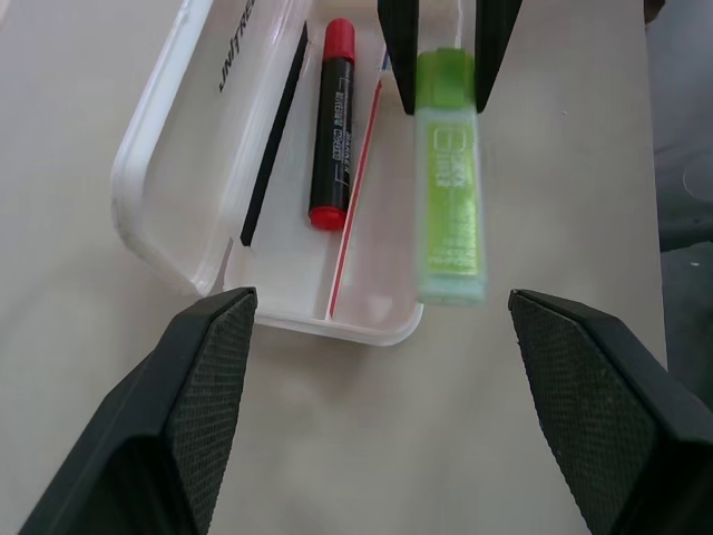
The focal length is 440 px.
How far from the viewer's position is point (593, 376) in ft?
0.227

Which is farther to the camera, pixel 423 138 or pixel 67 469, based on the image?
pixel 423 138

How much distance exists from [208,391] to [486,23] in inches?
5.31

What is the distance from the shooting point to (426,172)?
0.139 meters

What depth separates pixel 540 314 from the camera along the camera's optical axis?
0.086 meters

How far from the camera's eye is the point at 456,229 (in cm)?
13.0

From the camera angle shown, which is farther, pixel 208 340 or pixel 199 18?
pixel 199 18

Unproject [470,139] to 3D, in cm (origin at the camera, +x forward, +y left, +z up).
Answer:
(14.2, -3.7, 4.2)

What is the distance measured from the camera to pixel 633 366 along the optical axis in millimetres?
65

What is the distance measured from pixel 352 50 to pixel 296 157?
0.067m

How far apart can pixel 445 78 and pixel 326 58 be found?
11.4cm

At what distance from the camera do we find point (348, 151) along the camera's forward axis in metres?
0.227

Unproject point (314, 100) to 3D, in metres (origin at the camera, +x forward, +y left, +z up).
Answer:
(0.248, 0.023, 0.095)

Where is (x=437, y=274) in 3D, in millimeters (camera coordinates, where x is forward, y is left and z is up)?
(127, -23, -2)

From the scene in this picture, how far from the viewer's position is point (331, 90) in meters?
0.231

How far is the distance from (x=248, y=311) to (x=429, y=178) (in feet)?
0.237

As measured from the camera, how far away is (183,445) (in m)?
0.061

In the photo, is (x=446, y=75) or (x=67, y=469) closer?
(x=67, y=469)

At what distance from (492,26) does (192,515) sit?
0.493 feet

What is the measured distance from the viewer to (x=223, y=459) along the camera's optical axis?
0.077 m
